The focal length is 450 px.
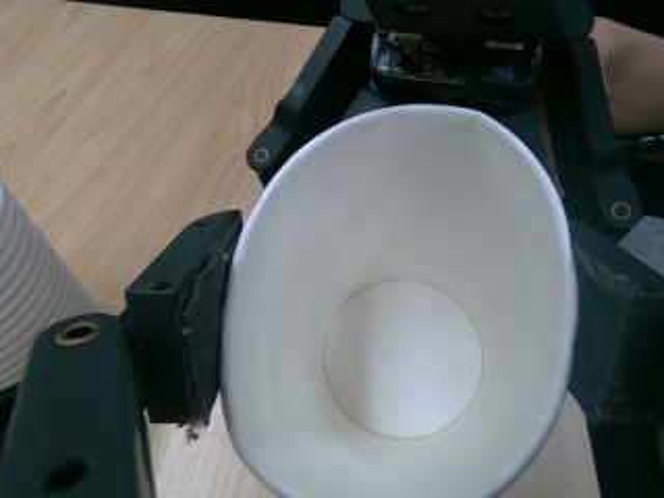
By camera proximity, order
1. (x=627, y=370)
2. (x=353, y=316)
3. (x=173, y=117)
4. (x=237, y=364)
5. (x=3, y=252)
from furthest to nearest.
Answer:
(x=173, y=117), (x=3, y=252), (x=353, y=316), (x=237, y=364), (x=627, y=370)

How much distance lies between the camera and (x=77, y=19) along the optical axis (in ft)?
1.488

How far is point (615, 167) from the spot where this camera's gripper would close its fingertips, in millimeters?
69

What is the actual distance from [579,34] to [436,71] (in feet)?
0.148

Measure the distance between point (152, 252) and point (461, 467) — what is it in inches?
9.25

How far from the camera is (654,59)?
0.838ft

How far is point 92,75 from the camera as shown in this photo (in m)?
0.392

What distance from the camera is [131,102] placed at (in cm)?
36.9

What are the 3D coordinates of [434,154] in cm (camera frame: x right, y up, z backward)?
(2.3, 2.1, -9.9)

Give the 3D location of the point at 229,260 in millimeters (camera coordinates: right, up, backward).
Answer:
(-21, -2, -95)

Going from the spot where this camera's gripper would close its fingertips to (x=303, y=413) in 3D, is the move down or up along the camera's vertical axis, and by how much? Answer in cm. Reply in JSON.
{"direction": "down", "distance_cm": 3.4}

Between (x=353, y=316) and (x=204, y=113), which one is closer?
(x=353, y=316)

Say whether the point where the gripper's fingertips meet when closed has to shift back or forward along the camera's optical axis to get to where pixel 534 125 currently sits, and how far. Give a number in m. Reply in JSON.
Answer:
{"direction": "forward", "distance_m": 0.034}

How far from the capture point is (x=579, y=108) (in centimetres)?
13.1

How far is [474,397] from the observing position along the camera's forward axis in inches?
4.25

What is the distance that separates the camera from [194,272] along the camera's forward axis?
80mm

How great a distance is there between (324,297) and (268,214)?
0.031 meters

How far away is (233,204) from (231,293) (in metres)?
0.214

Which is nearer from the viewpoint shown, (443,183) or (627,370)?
(627,370)

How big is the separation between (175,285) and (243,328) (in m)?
0.024

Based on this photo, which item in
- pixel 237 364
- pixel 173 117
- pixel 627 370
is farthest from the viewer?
pixel 173 117

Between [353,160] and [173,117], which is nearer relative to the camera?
[353,160]

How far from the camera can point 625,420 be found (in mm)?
73

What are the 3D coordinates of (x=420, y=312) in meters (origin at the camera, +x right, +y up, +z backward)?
(0.024, -0.017, -0.121)

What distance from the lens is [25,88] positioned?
380mm

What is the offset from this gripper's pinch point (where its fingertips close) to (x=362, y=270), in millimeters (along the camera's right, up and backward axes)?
(-8, -4, -11)

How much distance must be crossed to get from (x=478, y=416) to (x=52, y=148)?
34.8cm
